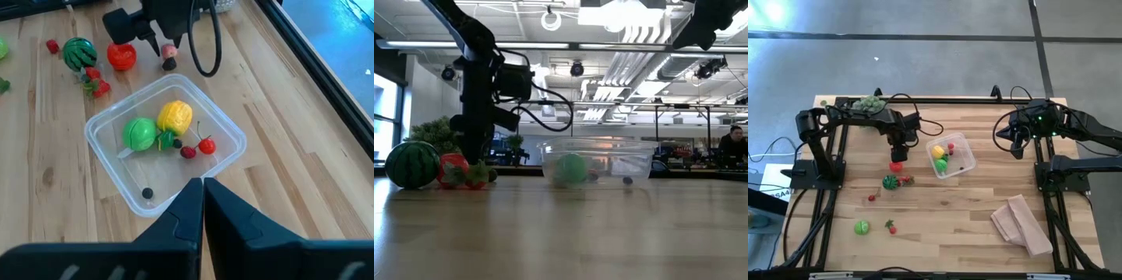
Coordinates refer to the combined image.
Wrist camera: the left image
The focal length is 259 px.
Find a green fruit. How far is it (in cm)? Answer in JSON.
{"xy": [140, 132], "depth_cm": 37.7}
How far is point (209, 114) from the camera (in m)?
0.436
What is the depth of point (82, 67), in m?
0.467
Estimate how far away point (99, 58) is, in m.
0.521
